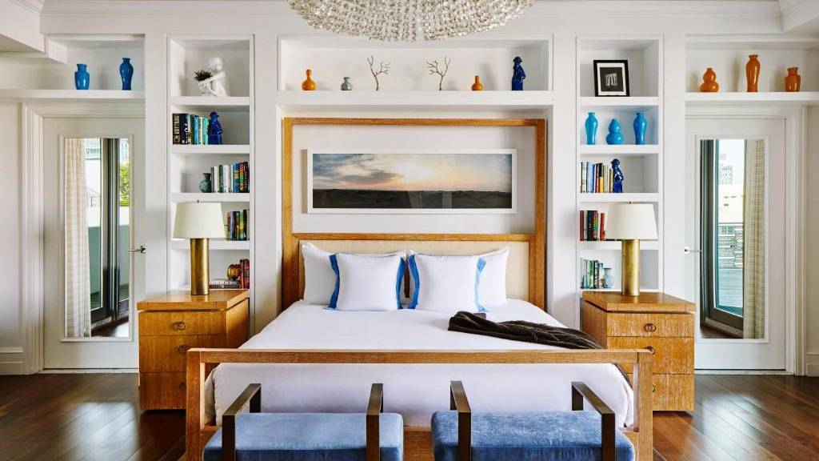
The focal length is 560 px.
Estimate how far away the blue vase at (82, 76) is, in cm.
402.0
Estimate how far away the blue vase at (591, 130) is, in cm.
402.3
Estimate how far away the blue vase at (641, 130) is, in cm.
399.4
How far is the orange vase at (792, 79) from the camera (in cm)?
404.3
